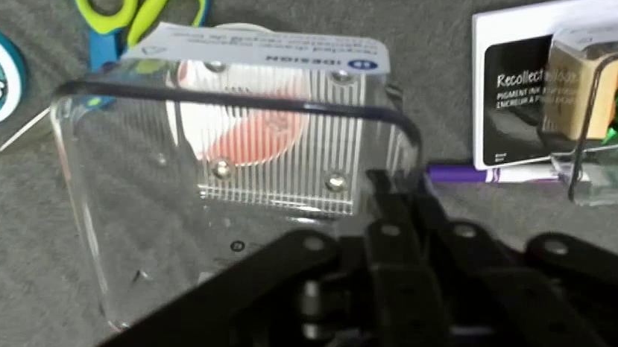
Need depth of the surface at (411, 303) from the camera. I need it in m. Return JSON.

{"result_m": 0.095}

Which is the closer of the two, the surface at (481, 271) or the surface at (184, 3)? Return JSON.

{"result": "surface at (481, 271)"}

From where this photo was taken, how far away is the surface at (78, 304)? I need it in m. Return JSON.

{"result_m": 0.502}

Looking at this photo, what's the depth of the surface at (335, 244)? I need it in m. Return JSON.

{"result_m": 0.122}

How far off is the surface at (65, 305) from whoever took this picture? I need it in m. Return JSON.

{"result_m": 0.502}

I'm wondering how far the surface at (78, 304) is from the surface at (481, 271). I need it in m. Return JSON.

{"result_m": 0.474}

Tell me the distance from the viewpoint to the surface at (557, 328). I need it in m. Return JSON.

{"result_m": 0.090}

